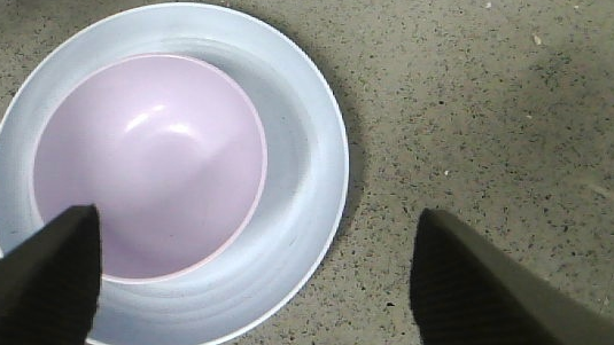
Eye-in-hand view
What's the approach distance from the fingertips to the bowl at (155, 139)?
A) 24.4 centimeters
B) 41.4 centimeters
A

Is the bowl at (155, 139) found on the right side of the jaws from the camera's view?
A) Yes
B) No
B

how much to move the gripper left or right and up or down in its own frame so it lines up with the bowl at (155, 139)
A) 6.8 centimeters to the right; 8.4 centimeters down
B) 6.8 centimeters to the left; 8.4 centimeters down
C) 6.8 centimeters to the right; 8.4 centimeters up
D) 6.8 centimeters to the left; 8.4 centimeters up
B

